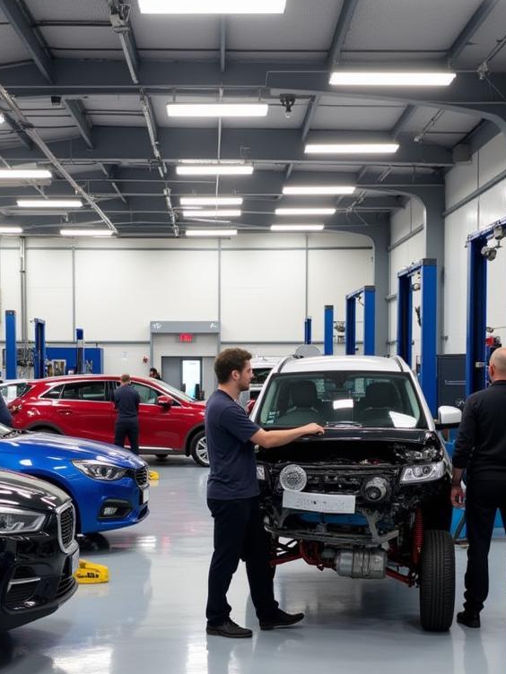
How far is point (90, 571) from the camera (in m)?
7.156
